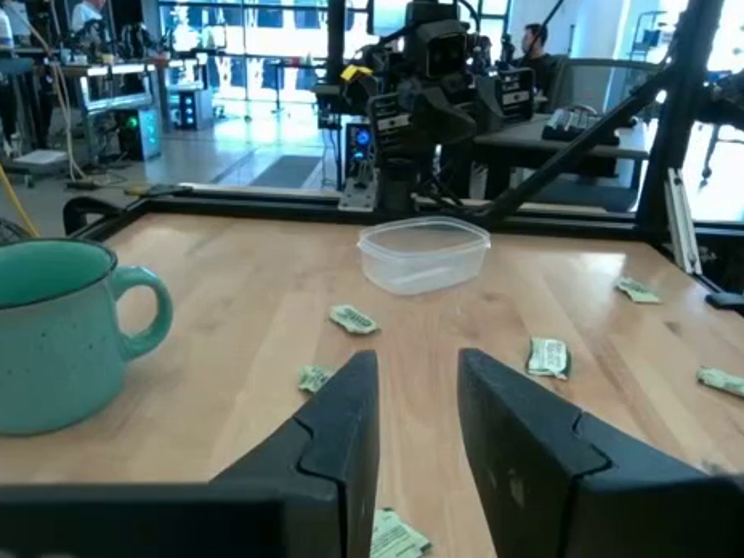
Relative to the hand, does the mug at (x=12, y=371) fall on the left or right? From what I can see, left.
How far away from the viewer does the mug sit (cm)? The depth is 30.1 centimeters.
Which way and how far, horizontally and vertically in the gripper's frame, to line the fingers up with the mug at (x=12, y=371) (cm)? It's 21.8 centimeters to the left and 10.1 centimeters down in the gripper's frame.
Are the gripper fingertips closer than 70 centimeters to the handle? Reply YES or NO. YES
